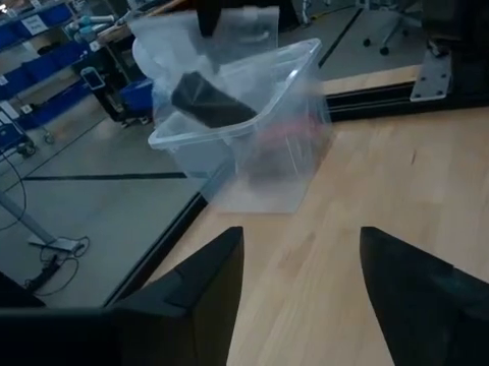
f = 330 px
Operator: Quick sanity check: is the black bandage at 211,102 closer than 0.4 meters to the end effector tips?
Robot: yes
